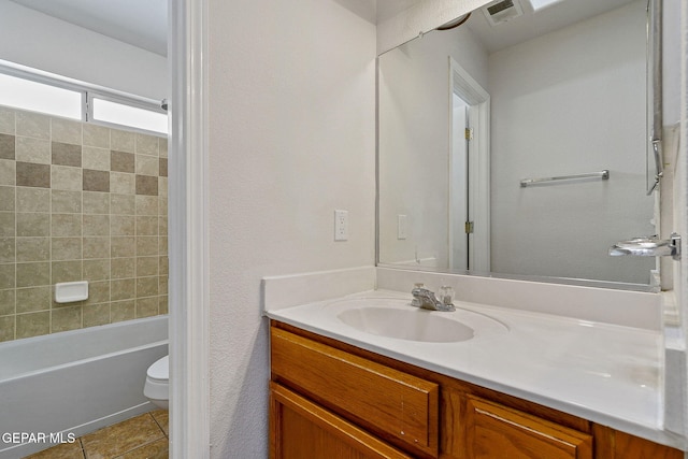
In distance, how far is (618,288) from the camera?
2.85 ft

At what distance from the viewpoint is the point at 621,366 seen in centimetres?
59

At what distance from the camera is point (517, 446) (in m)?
0.51

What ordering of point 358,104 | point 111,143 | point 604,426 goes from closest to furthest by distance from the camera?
point 604,426 → point 358,104 → point 111,143

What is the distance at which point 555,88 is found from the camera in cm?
100

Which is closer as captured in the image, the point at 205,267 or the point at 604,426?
the point at 604,426

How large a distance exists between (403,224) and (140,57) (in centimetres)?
243

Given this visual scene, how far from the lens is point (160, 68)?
2561 mm

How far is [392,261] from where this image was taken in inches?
54.5

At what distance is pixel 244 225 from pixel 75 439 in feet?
5.74

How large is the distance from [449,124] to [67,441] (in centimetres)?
242

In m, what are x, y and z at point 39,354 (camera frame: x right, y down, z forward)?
(-1.84, 0.75, 1.96)

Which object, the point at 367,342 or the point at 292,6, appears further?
the point at 292,6

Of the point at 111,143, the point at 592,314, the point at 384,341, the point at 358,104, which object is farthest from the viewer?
the point at 111,143

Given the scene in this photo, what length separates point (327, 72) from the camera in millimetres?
1207

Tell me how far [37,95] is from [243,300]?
2193 millimetres

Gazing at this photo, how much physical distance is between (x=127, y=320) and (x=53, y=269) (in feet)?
1.90

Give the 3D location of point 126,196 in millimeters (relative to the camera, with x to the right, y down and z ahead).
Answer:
(-1575, -241, 2354)

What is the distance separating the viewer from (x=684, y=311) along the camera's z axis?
14.6 inches

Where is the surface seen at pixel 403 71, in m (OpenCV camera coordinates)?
(0.25, -0.67, 1.39)

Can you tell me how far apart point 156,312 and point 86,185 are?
1.03 metres

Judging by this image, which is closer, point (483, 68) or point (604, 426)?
point (604, 426)

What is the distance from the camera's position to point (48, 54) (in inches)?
81.0
